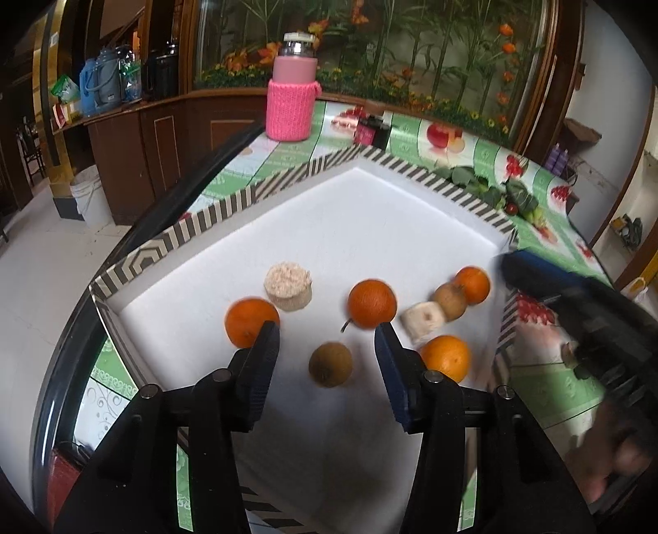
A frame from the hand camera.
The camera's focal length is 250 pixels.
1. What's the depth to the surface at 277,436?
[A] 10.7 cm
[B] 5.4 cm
[A]
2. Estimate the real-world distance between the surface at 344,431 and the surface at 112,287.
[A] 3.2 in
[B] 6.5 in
[B]
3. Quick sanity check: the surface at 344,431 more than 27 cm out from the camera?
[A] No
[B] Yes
[A]
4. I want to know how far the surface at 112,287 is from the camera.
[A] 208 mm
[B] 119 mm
[B]
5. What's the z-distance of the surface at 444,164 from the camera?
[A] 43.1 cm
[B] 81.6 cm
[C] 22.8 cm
[A]
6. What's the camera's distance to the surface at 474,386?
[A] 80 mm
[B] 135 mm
[B]
